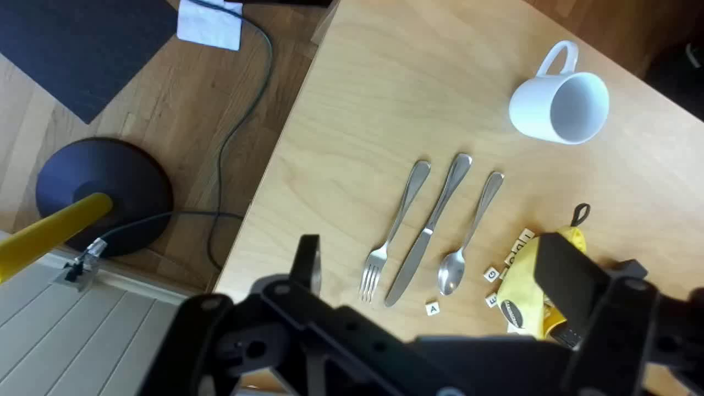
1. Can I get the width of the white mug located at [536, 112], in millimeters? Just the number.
108
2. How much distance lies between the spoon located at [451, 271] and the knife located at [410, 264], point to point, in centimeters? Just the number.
6.2
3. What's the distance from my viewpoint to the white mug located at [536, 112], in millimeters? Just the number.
498
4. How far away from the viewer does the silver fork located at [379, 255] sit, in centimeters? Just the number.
57.4
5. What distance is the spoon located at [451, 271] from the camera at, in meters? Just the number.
0.591
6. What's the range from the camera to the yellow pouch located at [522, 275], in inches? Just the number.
23.8
